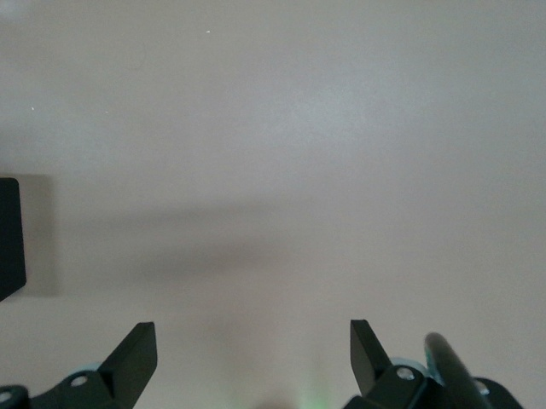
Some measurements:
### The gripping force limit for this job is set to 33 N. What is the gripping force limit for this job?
33 N

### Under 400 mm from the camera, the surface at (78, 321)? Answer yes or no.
no

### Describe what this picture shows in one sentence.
A mostly bare, pale grey surface is seen with two black gripper fingers at the bottom edge and part of a dark object at the left edge.

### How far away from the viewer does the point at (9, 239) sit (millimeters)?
615 mm

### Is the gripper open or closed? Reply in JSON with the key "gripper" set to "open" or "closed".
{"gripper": "open"}

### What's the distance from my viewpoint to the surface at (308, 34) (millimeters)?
596 mm

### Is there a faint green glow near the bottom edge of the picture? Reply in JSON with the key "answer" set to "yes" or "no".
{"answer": "yes"}

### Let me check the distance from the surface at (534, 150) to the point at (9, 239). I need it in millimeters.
1007 mm

